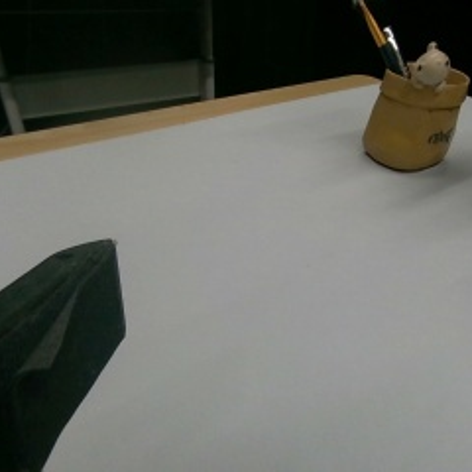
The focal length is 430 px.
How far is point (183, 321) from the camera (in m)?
0.23
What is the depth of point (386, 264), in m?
0.28
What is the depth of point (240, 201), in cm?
32.7
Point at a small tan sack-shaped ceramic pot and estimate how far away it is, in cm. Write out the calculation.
Location: (412, 122)
Edge pixels: (376, 103), (454, 129)
Span in the image = √((454 − 376)² + (129 − 103)²) = 82 px
Actual span ≈ 7.4 cm
Distance from the camera = focal length × actual span ÷ span in the image = 430 × 7.4 ÷ 82 = 38.8 cm
